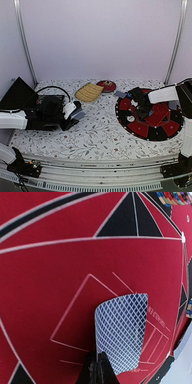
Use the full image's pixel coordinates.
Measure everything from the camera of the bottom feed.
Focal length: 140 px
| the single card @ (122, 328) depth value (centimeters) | 10 |
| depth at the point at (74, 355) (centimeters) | 8 |
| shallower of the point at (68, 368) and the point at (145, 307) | point at (68, 368) |
